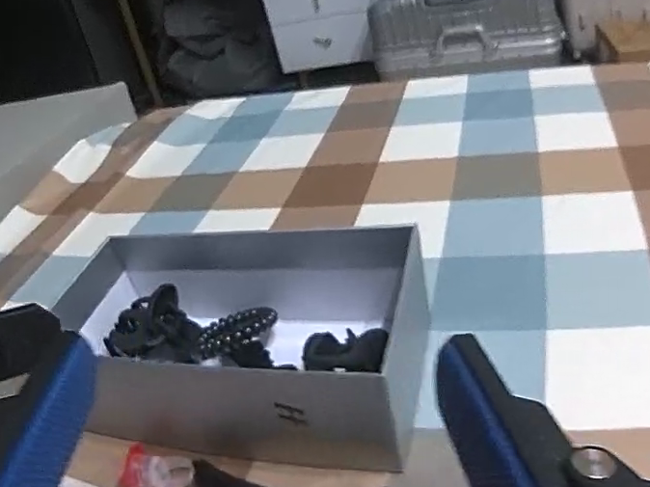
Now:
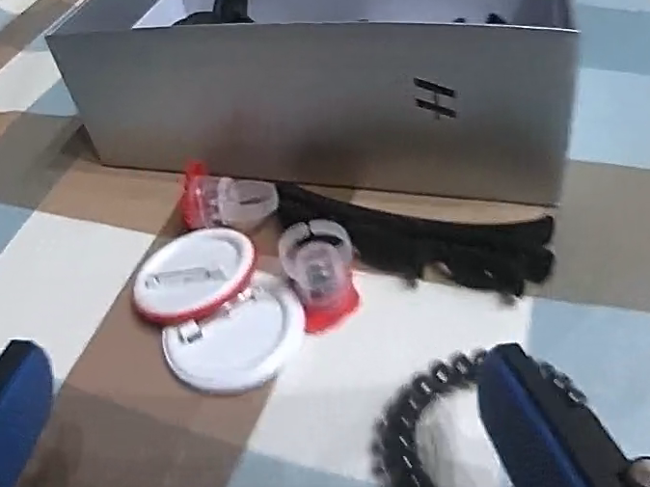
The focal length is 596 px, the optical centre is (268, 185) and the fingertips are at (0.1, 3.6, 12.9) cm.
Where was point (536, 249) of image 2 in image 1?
out of view
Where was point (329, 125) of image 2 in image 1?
[226, 424]
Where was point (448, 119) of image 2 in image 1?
[304, 425]
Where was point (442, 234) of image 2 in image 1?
out of view
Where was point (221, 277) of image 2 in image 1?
out of view
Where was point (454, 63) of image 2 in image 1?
[303, 394]
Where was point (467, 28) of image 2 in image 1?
[306, 377]
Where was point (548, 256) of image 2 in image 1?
out of view
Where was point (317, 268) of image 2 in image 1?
out of view
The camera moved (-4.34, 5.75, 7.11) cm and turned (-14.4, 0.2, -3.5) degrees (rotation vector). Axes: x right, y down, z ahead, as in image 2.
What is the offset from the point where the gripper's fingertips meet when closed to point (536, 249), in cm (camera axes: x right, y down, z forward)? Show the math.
In image 1: out of view, so can't triangulate
Depth ≈ 15.5 cm
Right of the camera ≈ 7.6 cm
Down from the camera ≈ 1.8 cm
From the fingertips = (right, down, depth) - fingertips = (7.6, 1.8, 15.5) - (0.1, 3.6, 12.9) = (7.5, -1.8, 2.6) cm
Between the fingers? no
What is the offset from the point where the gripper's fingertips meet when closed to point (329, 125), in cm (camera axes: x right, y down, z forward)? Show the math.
In image 1: (226, 424)
Lens distortion: too large to triangulate
Depth ≈ 18.8 cm
Right of the camera = (x - centre x) × depth / focal length = (329 - 268) × 18.8 / 596 = 1.9 cm
Down from the camera = (y - centre y) × depth / focal length = (125 - 185) × 18.8 / 596 = -1.9 cm
From the fingertips = (right, down, depth) - fingertips = (1.9, -1.9, 18.8) - (0.1, 3.6, 12.9) = (1.8, -5.5, 5.9) cm
Between the fingers? no
